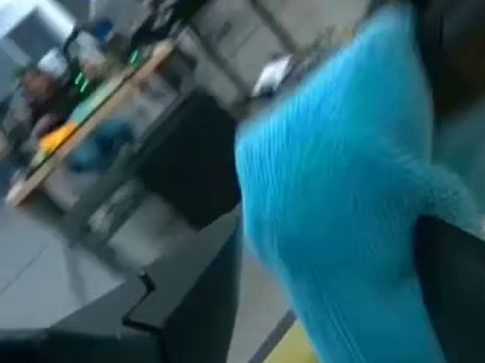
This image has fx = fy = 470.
What distance lies between the light blue towel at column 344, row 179 and the tips of the gripper in centimetres? -> around 1.6 cm
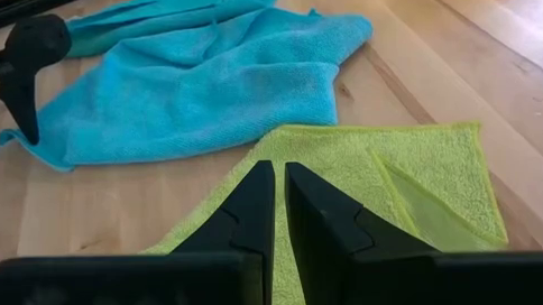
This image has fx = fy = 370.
What distance lies between the light blue towel at column 218, row 68 and the tips of the gripper in centimetres? -> around 25.5 cm
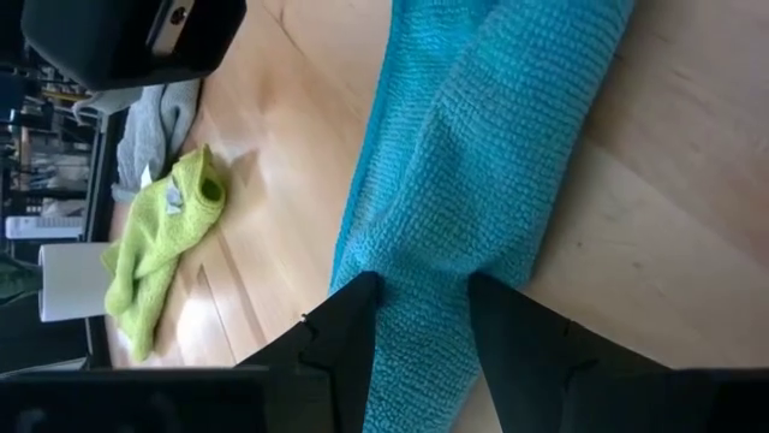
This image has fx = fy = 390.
What distance lies between the light blue microfiber towel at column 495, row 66 and the tips of the gripper in centimetres? -> around 6.0 cm
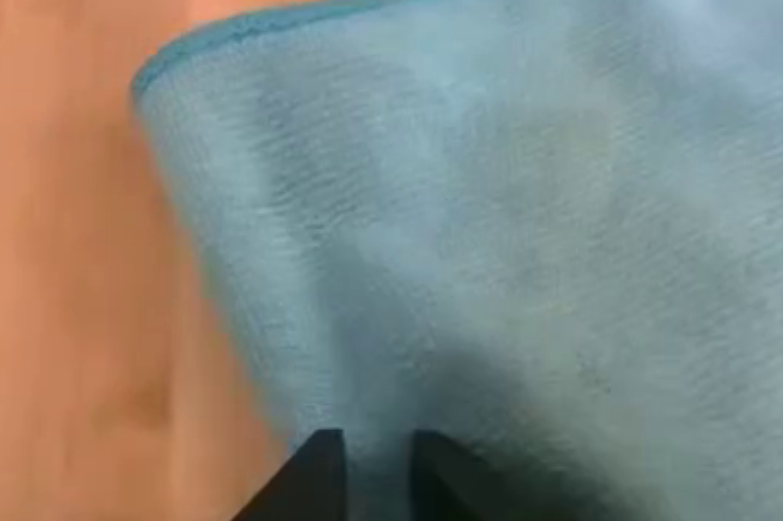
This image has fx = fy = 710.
What distance lies between the light blue microfiber towel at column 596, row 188 and the tips of the gripper in centimetres? -> around 5.9 cm
